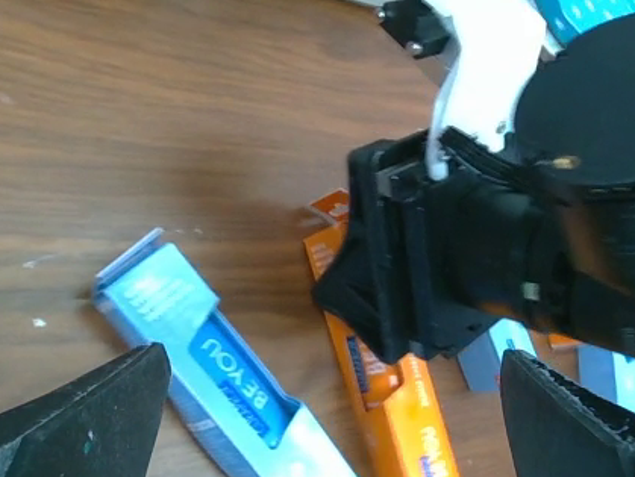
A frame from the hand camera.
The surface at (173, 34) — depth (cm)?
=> 33.2 cm
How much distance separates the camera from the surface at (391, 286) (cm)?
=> 25.3 cm
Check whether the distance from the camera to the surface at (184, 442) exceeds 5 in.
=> yep
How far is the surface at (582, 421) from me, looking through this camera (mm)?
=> 90 mm
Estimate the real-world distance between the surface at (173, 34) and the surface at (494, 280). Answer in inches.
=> 8.8 in
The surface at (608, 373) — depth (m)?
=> 0.418 m
